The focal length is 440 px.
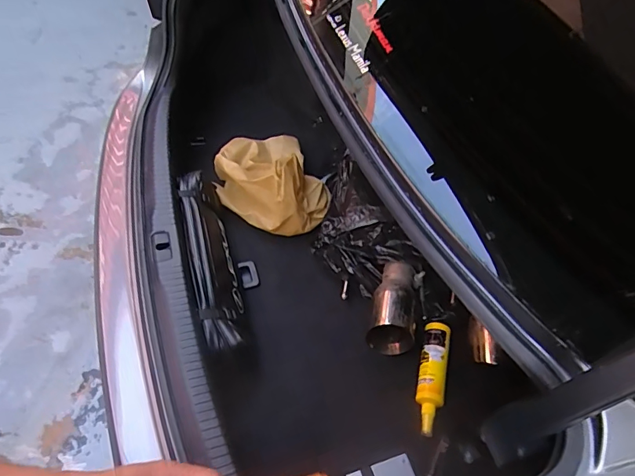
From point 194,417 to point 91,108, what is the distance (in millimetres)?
1861

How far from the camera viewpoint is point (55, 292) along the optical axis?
4.779 feet

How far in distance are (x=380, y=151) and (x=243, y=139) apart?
2.295ft

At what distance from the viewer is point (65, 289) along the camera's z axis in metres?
1.47

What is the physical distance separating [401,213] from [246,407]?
21.24 inches

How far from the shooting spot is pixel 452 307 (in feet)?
3.24

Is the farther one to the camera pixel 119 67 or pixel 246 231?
pixel 119 67

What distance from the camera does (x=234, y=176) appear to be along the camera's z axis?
1.11 metres

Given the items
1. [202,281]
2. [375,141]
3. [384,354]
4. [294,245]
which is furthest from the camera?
[294,245]

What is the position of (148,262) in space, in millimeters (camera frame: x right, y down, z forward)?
(-320, 45, 830)

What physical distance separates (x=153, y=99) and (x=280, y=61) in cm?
38.7

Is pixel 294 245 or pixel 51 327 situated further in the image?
pixel 51 327

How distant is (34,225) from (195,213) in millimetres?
1025

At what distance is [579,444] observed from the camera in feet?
1.21

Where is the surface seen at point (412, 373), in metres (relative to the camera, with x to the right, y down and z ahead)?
(0.195, 0.278, 0.901)

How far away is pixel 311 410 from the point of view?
833 mm

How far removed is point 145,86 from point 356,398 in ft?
3.08

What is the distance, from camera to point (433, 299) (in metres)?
1.03

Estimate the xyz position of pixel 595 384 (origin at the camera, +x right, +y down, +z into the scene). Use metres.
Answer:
(0.192, 0.101, 0.303)

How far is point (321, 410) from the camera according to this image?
32.76 inches

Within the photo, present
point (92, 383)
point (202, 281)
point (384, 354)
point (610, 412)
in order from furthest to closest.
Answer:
1. point (92, 383)
2. point (384, 354)
3. point (202, 281)
4. point (610, 412)

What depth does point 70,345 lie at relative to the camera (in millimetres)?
1360

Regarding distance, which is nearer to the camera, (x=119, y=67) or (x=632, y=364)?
(x=632, y=364)
